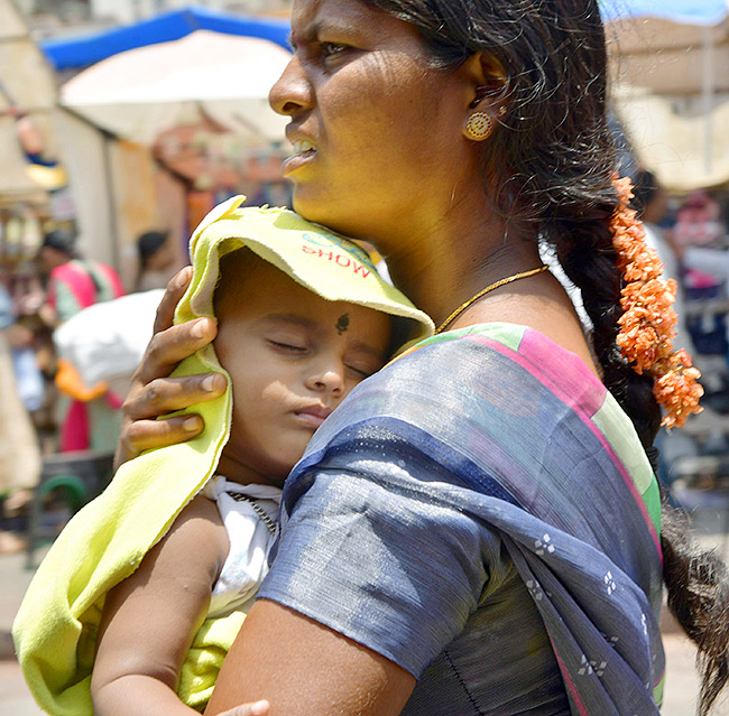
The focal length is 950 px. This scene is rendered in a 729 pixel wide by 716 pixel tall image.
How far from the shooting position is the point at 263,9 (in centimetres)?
951

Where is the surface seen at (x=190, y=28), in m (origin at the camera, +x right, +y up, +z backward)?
(-1.38, 2.61, -7.54)

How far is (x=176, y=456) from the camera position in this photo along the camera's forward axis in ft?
4.83

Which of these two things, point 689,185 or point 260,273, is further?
point 689,185

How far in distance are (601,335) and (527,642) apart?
58 centimetres

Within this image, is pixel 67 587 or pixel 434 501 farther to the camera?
pixel 67 587

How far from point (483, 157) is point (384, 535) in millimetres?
682

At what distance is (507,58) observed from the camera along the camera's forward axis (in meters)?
1.44

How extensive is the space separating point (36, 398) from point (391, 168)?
623cm

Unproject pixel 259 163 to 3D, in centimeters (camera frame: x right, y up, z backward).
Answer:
(-79, 148, -721)

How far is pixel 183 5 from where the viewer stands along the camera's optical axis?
9938 mm

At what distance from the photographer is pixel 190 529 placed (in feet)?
4.61

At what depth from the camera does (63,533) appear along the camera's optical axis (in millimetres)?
1481

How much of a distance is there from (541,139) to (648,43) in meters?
0.72

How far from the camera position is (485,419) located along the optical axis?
1.20 metres

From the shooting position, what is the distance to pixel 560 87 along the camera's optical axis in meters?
1.48

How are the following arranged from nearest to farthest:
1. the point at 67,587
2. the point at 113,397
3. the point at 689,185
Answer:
1. the point at 67,587
2. the point at 113,397
3. the point at 689,185

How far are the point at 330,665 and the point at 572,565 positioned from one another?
0.32 meters

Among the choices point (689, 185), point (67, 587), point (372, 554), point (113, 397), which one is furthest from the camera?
point (689, 185)

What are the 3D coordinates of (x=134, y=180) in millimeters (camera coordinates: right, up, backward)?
(-1843, 1417, -7609)

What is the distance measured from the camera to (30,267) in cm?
742

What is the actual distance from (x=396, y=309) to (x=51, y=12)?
9.90 metres

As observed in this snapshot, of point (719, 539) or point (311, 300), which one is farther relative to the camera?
point (719, 539)
